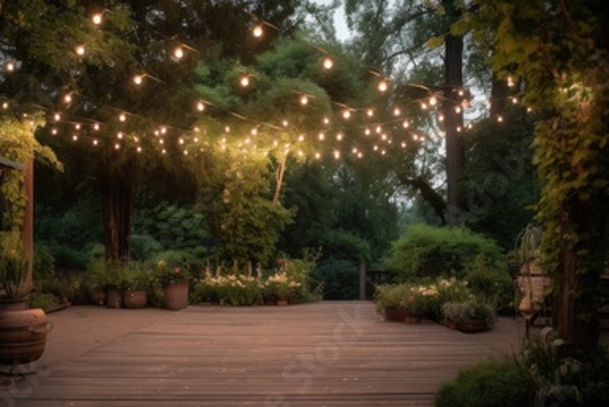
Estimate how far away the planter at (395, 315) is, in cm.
974.2
